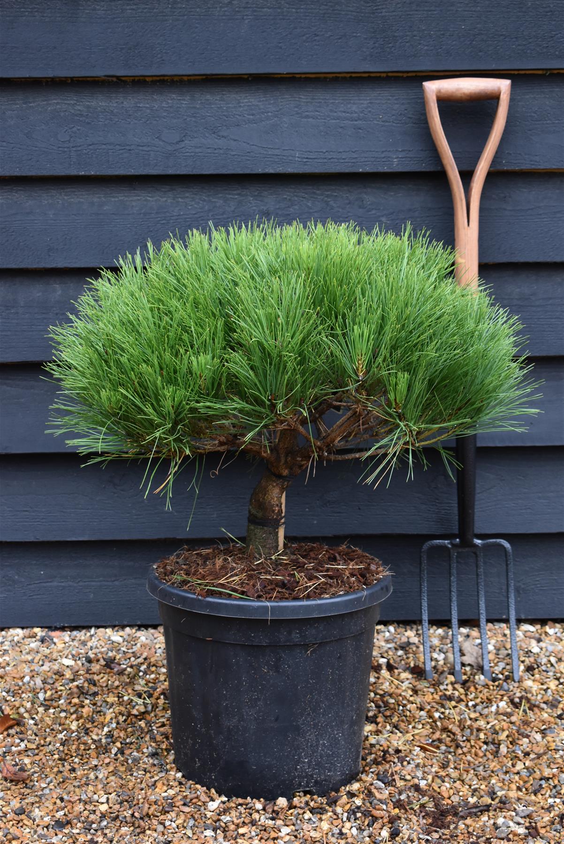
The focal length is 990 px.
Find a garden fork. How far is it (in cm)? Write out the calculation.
Location: (467, 446)
Edge pixels: (458, 682), (462, 79)
Size in pixels = sqrt((462 - 458)^2 + (682 - 79)^2) = 603 px
Physical size: about 106.8 cm
Depth = focal length * physical size / size in pixels = 990 * 106.8 / 603 = 175.3 cm
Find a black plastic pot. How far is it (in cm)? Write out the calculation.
Location: (268, 688)
Edge pixels: (170, 683), (367, 695)
Size in pixels = sqrt((367 - 170)^2 + (695 - 683)^2) = 197 px
Physical size: about 28.8 cm
Depth = focal length * physical size / size in pixels = 990 * 28.8 / 197 = 144.7 cm
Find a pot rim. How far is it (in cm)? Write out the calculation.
Location: (269, 607)
Edge pixels: (150, 593), (387, 597)
Size in pixels = sqrt((387 - 150)^2 + (597 - 593)^2) = 237 px
Physical size: about 33.7 cm
Depth = focal length * physical size / size in pixels = 990 * 33.7 / 237 = 140.8 cm
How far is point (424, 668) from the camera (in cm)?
181.3
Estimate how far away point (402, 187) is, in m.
1.867
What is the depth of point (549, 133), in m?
1.842
